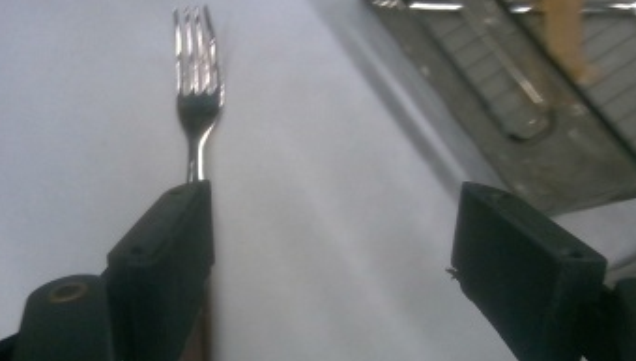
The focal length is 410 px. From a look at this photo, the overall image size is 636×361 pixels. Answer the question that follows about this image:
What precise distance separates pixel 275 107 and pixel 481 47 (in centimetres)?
9.8

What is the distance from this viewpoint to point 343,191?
0.197 metres

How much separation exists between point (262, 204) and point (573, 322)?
14.4 centimetres

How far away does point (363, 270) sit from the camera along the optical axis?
0.189 metres

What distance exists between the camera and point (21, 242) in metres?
0.193

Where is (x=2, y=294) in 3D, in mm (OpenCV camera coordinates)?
(-152, 55, 187)

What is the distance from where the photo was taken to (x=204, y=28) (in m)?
0.217

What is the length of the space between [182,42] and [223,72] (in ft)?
0.098

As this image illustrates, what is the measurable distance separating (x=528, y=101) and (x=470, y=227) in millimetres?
76

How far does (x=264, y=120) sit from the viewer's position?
0.206m

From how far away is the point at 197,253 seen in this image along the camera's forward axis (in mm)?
88

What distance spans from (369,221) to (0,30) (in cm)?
22.9

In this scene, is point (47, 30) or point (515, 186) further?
point (47, 30)

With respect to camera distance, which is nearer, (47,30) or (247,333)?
(247,333)

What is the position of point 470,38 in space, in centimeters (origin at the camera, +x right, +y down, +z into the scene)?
(6.2, -5.8, 16.8)

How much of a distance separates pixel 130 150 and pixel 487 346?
19.3 centimetres

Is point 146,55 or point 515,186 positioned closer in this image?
point 515,186

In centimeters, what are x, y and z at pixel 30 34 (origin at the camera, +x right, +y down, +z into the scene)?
(-16.1, -8.2, 21.8)

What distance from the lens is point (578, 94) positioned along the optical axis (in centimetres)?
12.5

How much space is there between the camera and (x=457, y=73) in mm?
176

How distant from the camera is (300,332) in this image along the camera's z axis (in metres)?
0.184
